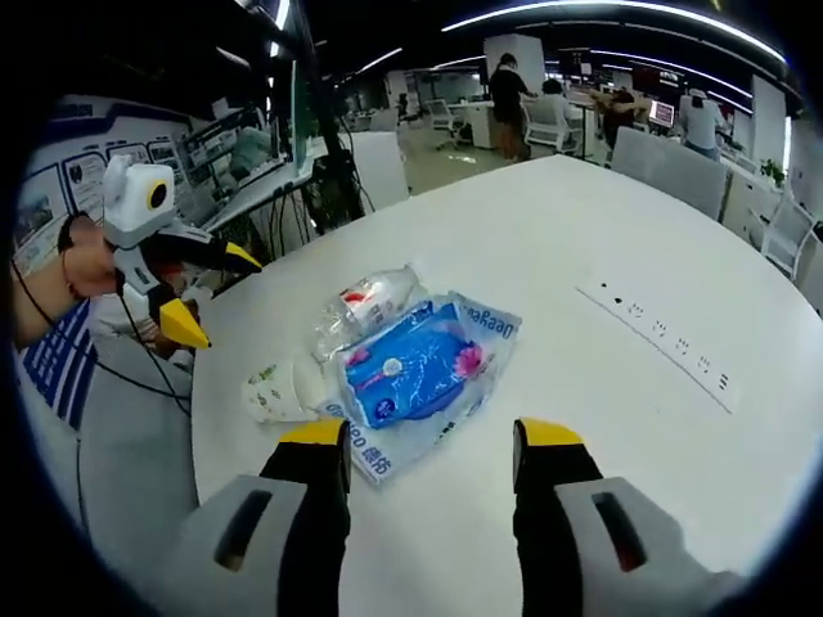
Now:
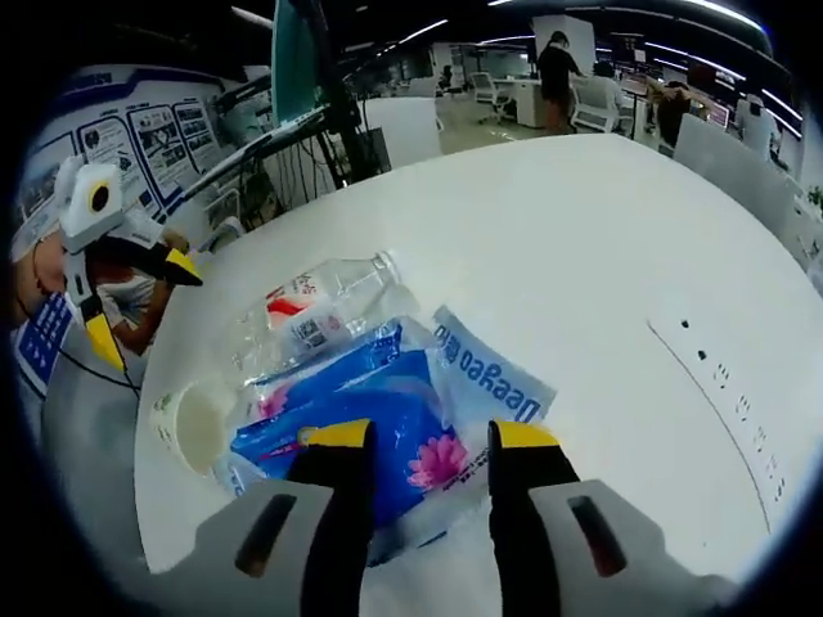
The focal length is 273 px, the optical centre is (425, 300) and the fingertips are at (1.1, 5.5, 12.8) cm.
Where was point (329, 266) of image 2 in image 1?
[379, 275]
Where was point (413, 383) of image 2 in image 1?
[447, 323]
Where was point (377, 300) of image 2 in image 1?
[408, 294]
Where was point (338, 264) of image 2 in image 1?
[383, 273]
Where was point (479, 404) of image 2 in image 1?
[481, 333]
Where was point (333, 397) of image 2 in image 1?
[400, 342]
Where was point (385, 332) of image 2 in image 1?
[420, 307]
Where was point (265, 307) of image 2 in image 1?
[342, 300]
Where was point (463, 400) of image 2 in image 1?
[472, 333]
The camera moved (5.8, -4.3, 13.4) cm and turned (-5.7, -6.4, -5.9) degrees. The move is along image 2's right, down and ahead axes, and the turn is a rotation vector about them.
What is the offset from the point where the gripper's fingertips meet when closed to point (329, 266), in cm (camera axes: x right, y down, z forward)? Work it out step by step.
Same point in image 1: (379, 275)
Lens distortion: small
With the camera's turn undone = (379, 275) rotated by (5.7, 6.4, 5.9) degrees = (414, 245)
Parallax in x = 414 - 329 = 85 px
Pixels from centre = 414 - 425 = -11 px
Depth = (focal length * move right - pixels from centre * move ahead) / parallax = (273 * 5.8 - (-11) * 13.4) / 85 = (1583.4 - (-147.4)) / 85 = 1730.8 / 85 = 20.4 cm
Right of the camera ≈ -7.5 cm
Down from the camera ≈ -2.6 cm
From the fingertips = (right, down, depth) - fingertips = (-7.5, -2.6, 20.4) - (1.1, 5.5, 12.8) = (-8.6, -8.1, 7.6) cm
Would closing now pinch that exact spot? no
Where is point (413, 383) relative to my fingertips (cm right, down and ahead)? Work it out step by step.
Same point in image 1: (447, 323)
Lens distortion: small
With the camera's turn undone = (447, 323) rotated by (5.7, 6.4, 5.9) degrees = (477, 300)
Parallax in y = 300 - 383 = -83 px
Pixels from centre = 300 - 300 = 0 px
Depth = (focal length * move down - pixels from centre * move ahead) / parallax = (273 * (-4.3) - 0 * 13.4) / (-83) = (-1173.9 - 0) / (-83) = -1173.9 / (-83) = 14.1 cm
Right of the camera ≈ -0.6 cm
Down from the camera ≈ 4.5 cm
From the fingertips = (right, down, depth) - fingertips = (-0.6, 4.5, 14.1) - (1.1, 5.5, 12.8) = (-1.7, -1.0, 1.3) cm
Would closing now pinch that exact spot? maybe
